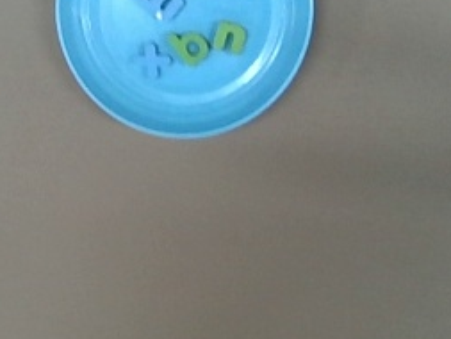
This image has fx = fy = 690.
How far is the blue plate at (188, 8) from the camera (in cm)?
53.8
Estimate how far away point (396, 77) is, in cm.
56.6
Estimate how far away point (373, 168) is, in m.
0.58
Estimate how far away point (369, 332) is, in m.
0.62
